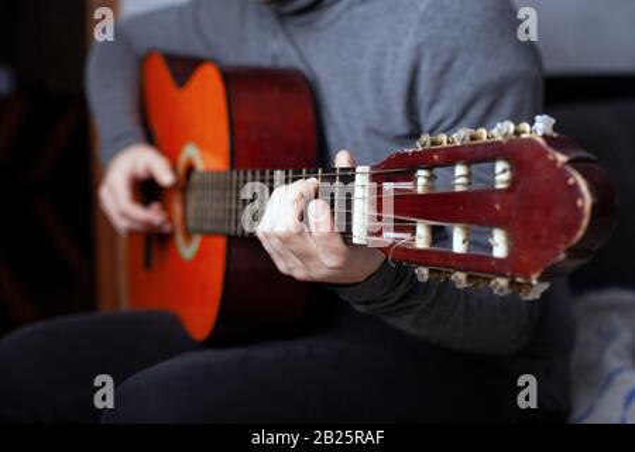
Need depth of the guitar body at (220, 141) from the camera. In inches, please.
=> 54.2 in or so.
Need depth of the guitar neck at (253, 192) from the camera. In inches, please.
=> 48.8 in or so.
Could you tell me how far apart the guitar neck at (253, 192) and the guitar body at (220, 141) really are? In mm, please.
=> roughly 158 mm
